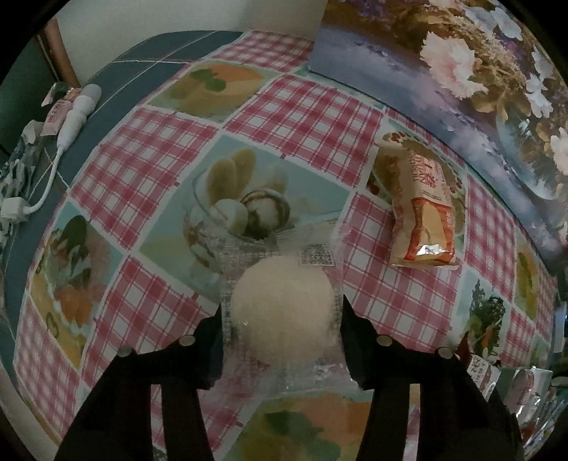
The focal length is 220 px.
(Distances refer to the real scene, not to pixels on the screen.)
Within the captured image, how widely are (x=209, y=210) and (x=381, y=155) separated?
0.154 meters

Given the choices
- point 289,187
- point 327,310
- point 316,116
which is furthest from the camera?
point 316,116

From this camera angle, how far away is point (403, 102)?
7.30 inches

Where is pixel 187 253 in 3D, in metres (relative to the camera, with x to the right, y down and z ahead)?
(-0.063, 0.006, 0.135)

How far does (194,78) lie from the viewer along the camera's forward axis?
0.627 ft

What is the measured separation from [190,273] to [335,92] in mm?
232

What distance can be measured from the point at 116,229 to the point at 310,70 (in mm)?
271

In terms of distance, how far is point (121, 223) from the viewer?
0.136 metres

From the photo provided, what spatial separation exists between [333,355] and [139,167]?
0.654 ft

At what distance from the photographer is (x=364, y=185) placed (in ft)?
0.527

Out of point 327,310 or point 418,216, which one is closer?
point 327,310

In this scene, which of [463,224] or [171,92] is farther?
[171,92]

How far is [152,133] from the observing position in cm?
16.2

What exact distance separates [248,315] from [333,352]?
44 mm

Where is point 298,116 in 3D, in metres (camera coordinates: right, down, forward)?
(0.014, -0.118, 0.177)

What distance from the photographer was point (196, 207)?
144mm

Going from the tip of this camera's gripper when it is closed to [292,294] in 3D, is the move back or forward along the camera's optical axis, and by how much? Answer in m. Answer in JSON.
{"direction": "back", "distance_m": 0.033}

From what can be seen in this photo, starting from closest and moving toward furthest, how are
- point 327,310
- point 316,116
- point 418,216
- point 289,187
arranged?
point 327,310 → point 418,216 → point 289,187 → point 316,116

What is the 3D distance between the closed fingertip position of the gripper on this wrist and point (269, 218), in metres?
0.054

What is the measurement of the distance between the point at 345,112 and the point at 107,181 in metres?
0.240

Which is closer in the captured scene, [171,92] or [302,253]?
[302,253]

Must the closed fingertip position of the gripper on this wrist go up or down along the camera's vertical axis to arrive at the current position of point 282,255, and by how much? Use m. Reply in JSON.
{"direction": "up", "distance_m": 0.029}

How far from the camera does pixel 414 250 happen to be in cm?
11.9

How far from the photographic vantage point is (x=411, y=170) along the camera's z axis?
12.6 cm

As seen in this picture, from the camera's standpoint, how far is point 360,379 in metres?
0.065

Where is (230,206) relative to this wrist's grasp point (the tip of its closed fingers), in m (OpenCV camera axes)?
(-0.036, -0.060, 0.016)

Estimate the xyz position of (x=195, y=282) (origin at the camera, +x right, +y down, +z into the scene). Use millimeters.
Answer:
(-56, 25, 130)
